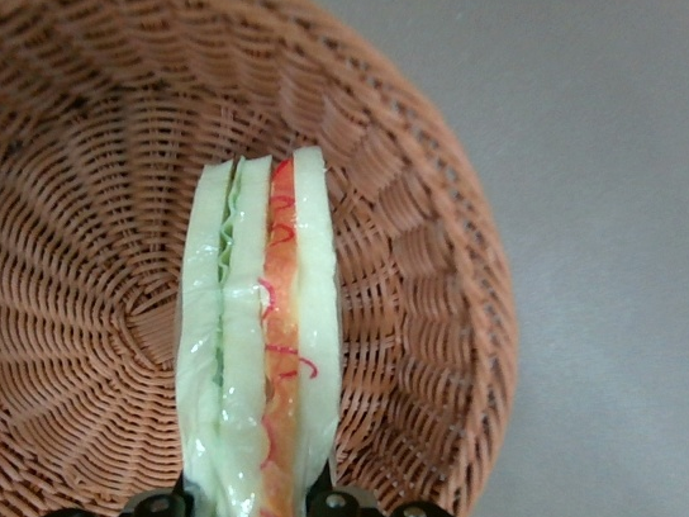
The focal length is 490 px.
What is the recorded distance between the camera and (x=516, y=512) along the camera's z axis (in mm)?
253

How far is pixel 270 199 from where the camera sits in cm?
15.8

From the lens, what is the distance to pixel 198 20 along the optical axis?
177 millimetres

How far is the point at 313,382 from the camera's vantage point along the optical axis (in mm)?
136

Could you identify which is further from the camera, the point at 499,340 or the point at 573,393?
the point at 573,393

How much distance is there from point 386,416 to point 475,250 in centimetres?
10.3

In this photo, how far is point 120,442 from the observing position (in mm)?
241

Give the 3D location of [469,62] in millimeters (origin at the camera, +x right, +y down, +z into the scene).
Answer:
(54, -85, 219)

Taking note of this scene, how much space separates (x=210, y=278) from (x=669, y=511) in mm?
260

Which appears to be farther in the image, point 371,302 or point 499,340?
point 371,302

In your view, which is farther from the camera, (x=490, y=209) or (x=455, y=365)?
(x=490, y=209)

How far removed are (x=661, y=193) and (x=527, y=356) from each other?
9.4 centimetres

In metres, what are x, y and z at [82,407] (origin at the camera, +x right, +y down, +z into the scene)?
(-0.131, 0.075, 0.238)

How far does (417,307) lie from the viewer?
21.5 cm

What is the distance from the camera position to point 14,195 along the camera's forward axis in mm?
221

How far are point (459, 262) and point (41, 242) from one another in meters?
0.189

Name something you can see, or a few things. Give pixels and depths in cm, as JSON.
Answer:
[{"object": "sandwich", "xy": [257, 349], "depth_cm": 13.5}, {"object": "reddish-brown wicker basket", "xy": [70, 221], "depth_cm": 22.3}]

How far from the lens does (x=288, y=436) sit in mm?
128
